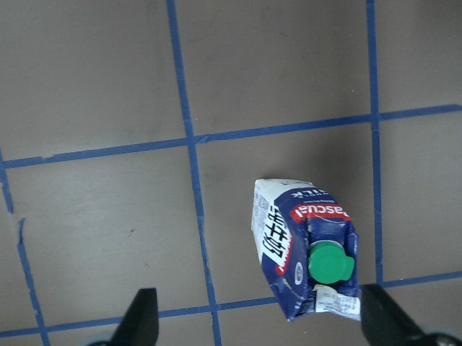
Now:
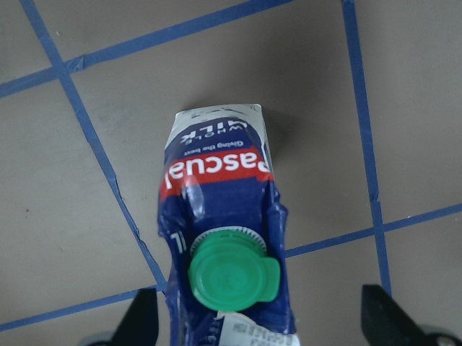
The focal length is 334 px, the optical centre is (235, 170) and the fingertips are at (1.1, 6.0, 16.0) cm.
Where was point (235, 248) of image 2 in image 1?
[334, 249]
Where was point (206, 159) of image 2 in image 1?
[317, 206]
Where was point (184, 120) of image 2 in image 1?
[275, 184]
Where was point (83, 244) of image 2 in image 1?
[163, 264]
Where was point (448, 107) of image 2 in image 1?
[432, 205]
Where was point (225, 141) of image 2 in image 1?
[324, 199]
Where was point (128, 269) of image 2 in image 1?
[189, 289]
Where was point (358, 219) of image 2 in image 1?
[366, 275]
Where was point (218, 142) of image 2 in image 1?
[320, 199]
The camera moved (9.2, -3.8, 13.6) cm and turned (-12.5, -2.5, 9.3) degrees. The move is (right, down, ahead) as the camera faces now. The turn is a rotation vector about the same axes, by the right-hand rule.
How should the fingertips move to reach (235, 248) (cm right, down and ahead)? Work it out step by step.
Same point in image 1: (334, 249)
Lens distortion: small
Corrected for the turn = (334, 249) rotated by (12.5, 2.5, -9.3) degrees = (353, 158)
Shift in x = 353 - 235 = 118 px
Pixels from centre = 353 - 235 = 118 px
Depth = (focal length * move right - pixels from centre * move ahead) / shift = (334 * 9.2 - 118 * 13.6) / 118 = (3072.8 - 1604.8) / 118 = 1468 / 118 = 12.4 cm
Right of the camera = (x - centre x) * depth / focal length = (235 - 235) * 12.4 / 334 = 0.0 cm
Down from the camera = (y - centre y) * depth / focal length = (248 - 170) * 12.4 / 334 = 2.9 cm
From the fingertips = (right, down, depth) - fingertips = (0.0, 2.9, 12.4) - (1.1, 6.0, 16.0) = (-1.1, -3.1, -3.6) cm
Between the fingers? no
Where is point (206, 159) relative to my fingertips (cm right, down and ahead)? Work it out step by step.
Same point in image 1: (317, 206)
Lens distortion: small
Corrected for the turn = (317, 206) rotated by (12.5, 2.5, -9.3) degrees = (332, 118)
Shift in x = 332 - 206 = 126 px
Pixels from centre = 332 - 235 = 97 px
Depth = (focal length * move right - pixels from centre * move ahead) / shift = (334 * 9.2 - 97 * 13.6) / 126 = (3072.8 - 1319.2) / 126 = 1753.6 / 126 = 13.9 cm
Right of the camera = (x - centre x) * depth / focal length = (206 - 235) * 13.9 / 334 = -1.2 cm
Down from the camera = (y - centre y) * depth / focal length = (159 - 170) * 13.9 / 334 = -0.5 cm
From the fingertips = (right, down, depth) - fingertips = (-1.2, -0.5, 13.9) - (1.1, 6.0, 16.0) = (-2.3, -6.5, -2.1) cm
Between the fingers? no
